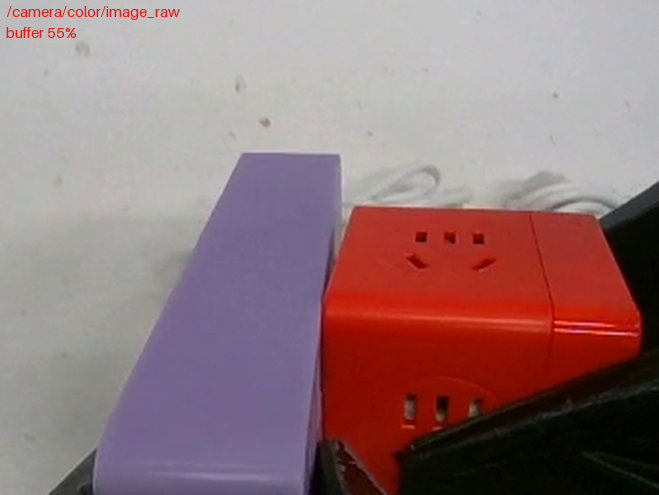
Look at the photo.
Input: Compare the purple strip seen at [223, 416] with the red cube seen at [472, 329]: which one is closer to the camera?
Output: purple strip
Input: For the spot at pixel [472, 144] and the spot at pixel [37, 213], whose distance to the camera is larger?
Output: spot at pixel [472, 144]
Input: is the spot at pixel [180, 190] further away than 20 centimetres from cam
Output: Yes
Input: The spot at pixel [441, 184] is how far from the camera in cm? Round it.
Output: 49
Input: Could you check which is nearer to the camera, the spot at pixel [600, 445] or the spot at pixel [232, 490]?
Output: spot at pixel [232, 490]
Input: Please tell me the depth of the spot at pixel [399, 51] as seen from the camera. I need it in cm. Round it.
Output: 52
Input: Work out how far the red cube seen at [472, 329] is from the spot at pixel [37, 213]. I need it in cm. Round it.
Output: 28
